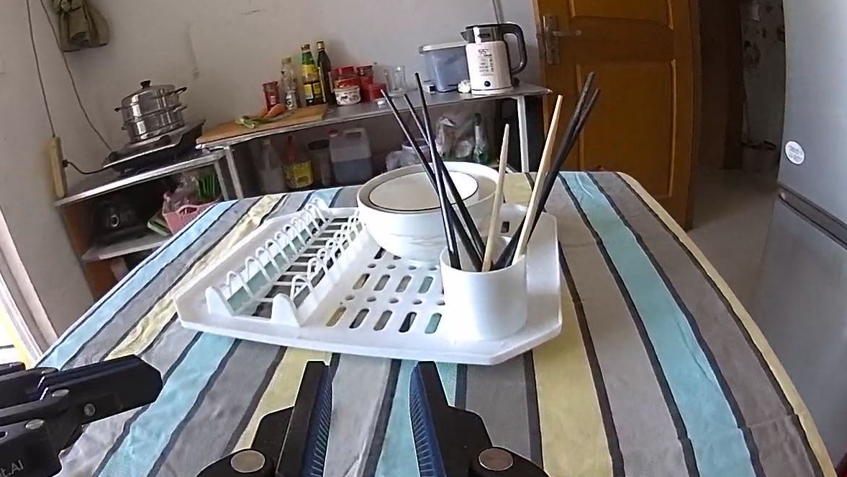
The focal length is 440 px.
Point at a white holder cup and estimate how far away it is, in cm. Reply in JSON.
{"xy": [487, 305], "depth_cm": 31.7}
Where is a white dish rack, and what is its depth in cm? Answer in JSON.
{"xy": [307, 279], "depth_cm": 44.4}
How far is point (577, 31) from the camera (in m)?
1.302
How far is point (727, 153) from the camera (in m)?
2.313
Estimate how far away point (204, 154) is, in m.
1.372
